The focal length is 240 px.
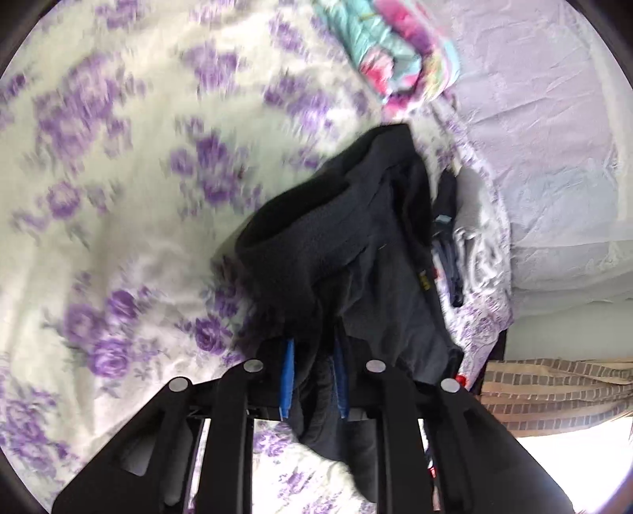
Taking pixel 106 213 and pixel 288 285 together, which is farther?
pixel 288 285

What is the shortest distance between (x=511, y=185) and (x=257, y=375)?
800 millimetres

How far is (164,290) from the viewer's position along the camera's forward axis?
9.8 cm

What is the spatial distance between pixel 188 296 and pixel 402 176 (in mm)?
227

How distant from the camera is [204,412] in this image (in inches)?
2.50

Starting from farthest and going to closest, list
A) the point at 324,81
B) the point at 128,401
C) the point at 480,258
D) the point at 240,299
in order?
the point at 480,258, the point at 324,81, the point at 240,299, the point at 128,401

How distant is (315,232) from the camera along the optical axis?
13.5cm

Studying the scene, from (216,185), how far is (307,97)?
0.368 feet

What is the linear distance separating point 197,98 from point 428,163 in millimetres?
432

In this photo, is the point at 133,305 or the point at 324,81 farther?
the point at 324,81

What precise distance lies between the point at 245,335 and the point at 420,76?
32.7 centimetres

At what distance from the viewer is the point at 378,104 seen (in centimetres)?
25.0

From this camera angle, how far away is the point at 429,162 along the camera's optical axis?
16.28 inches

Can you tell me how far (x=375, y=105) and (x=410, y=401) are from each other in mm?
298

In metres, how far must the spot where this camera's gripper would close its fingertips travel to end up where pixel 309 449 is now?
0.141

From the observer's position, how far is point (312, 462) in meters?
0.172

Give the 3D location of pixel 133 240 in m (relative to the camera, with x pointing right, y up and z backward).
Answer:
(-0.081, 0.009, -0.088)

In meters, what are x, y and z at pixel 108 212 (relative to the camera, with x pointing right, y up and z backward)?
(-0.092, 0.021, -0.079)

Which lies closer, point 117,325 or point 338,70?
point 117,325

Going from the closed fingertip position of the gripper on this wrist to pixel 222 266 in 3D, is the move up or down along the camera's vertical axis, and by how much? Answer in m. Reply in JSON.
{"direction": "up", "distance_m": 0.031}

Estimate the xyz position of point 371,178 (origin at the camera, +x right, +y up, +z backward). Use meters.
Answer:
(0.051, 0.071, -0.201)

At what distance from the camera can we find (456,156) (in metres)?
0.500

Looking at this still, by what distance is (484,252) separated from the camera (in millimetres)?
400

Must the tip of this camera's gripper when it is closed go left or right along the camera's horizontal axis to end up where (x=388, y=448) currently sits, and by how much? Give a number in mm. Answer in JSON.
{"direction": "right", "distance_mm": 19}

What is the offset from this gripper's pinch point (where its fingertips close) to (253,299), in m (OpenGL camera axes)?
(-0.033, 0.013, -0.001)

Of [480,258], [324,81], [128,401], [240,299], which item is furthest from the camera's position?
[480,258]

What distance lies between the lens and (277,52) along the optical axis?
0.147 meters
